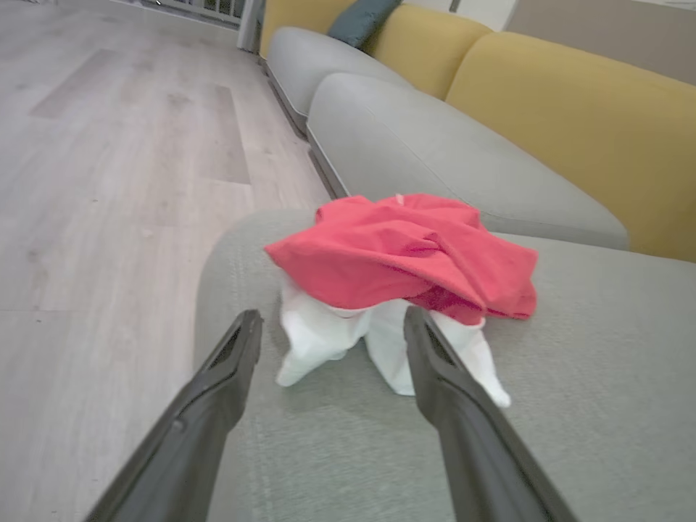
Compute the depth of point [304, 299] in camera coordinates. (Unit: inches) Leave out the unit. 9.4
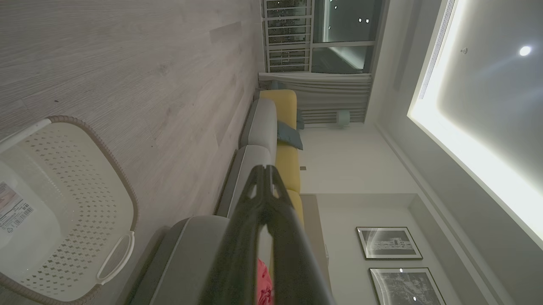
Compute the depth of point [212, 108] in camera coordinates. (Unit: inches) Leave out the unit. 56.6
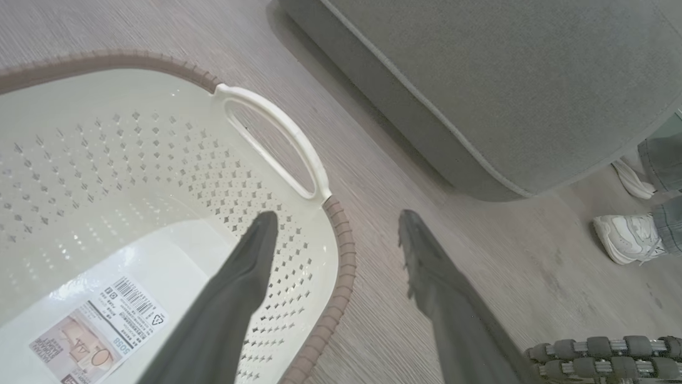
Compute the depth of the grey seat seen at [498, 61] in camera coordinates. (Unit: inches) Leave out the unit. 13.0
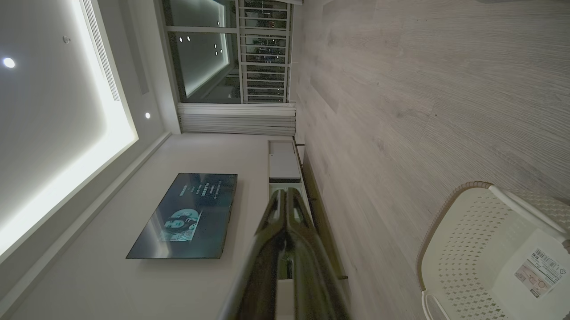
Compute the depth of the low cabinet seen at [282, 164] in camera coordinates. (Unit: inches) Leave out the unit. 93.6
